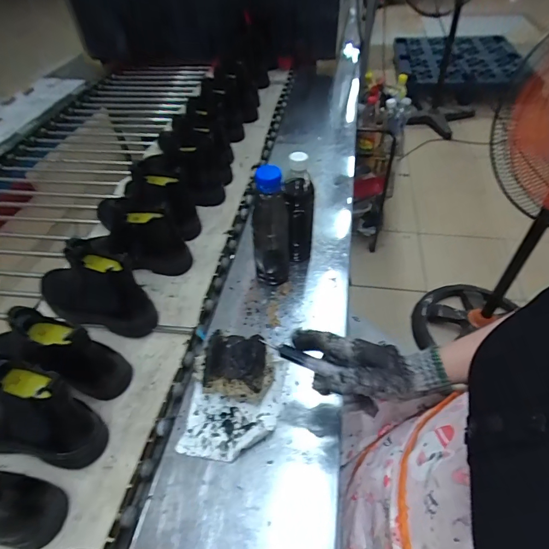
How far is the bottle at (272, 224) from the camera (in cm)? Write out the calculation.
Endpoints: (269, 163), (272, 285)
Actual span: about 20.7 cm
Apparent span = sqrt((272 - 269)^2 + (285 - 163)^2) = 122 px
Focal length: about 370 px
Depth = focal length * actual span / apparent span = 370 * 20.7 / 122 = 62.8 cm
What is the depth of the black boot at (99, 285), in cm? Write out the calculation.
Endpoints: (42, 277), (158, 321)
Actual span: about 21.8 cm
Apparent span = sqrt((158 - 42)^2 + (321 - 277)^2) = 124 px
Depth = focal length * actual span / apparent span = 370 * 21.8 / 124 = 65.0 cm
